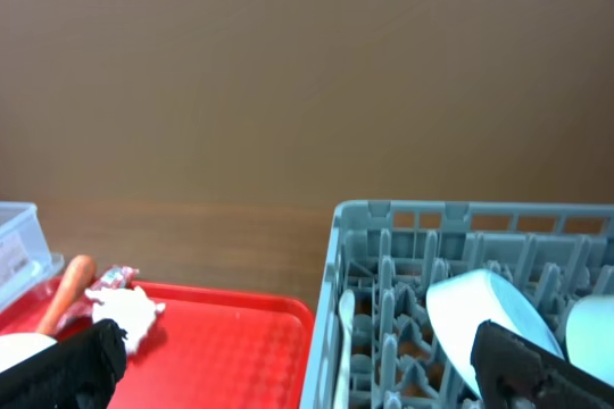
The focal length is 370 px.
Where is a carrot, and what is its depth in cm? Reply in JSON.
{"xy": [80, 273], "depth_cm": 49.4}
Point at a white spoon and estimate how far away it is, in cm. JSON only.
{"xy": [348, 297], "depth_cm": 41.4}
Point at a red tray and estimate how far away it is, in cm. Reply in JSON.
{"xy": [218, 358], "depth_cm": 40.5}
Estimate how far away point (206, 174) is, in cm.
70.5
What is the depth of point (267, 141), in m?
0.647
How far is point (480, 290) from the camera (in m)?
0.296
